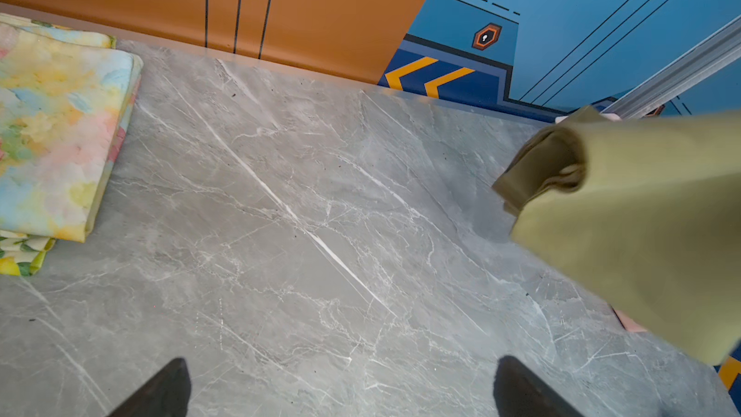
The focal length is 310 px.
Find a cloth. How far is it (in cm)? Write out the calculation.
Location: (25, 88)
Edge pixels: (27, 19), (27, 274)
Size in the image = 274 − 19 = 255 px
Physical size ≈ 22.3 cm
Distance from the camera = focal length × physical size ÷ size in the image = 310 × 22.3 ÷ 255 = 27.1 cm
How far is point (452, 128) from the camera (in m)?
0.539
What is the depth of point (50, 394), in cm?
21.7
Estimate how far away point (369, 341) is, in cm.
31.9
